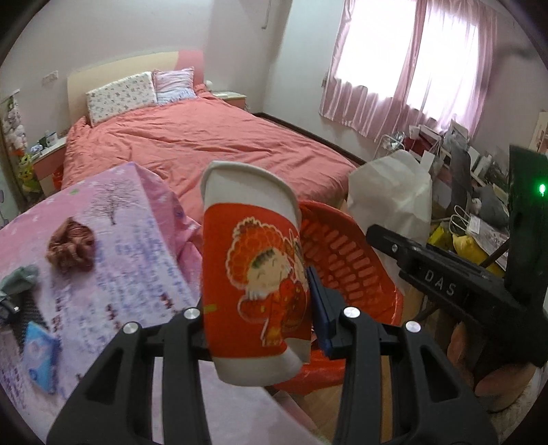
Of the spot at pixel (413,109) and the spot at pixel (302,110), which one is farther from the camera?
The spot at pixel (302,110).
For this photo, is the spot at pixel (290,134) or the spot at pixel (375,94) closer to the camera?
The spot at pixel (290,134).
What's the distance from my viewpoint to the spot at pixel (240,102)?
2.06 meters.
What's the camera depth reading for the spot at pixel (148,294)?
0.18 meters.
